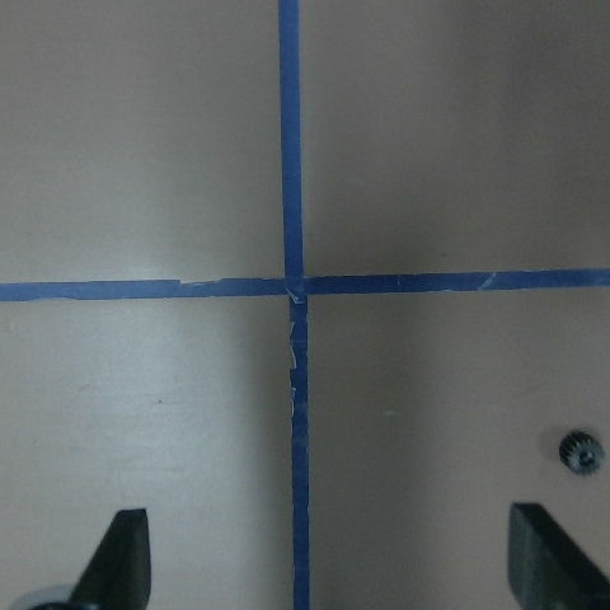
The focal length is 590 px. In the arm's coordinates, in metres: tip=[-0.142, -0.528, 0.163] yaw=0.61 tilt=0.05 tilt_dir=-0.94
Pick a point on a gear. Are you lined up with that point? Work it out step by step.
Gear: at (582, 454)
Spot straight below the gripper: (303, 360)
Offset right in the image ≈ 0.158 m
Offset up in the image ≈ -0.058 m
Image right, in the arm's axes = (cos(yaw), sin(yaw)) = (cos(0.61), sin(0.61)) = (0.820, 0.573)
Image up, in the arm's axes = (-sin(yaw), cos(yaw)) = (-0.573, 0.820)
Move = offset right · image right + offset up · image up = 0.158 · (0.820, 0.573) + (-0.058) · (-0.573, 0.820) = (0.163, 0.043) m
Target = tip + move = (-0.142, -0.528) + (0.163, 0.043) = (0.021, -0.485) m
Distance to move = √(0.163² + 0.043²) = 0.169 m
Lined up (within 0.02 m)? 0.169 ≥ 0.02, so no
